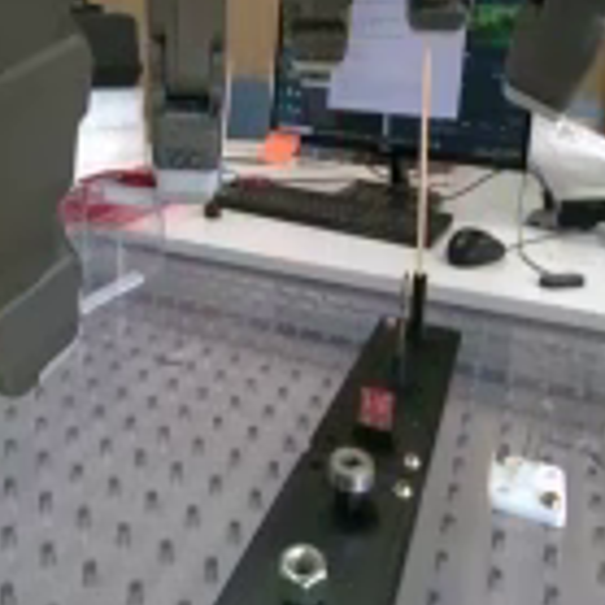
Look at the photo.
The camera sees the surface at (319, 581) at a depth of twenty-five centimetres.
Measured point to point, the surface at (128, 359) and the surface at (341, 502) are twenty-one centimetres apart.
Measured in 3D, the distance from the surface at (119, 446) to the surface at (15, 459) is six centimetres.
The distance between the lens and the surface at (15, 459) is thirty-four centimetres.
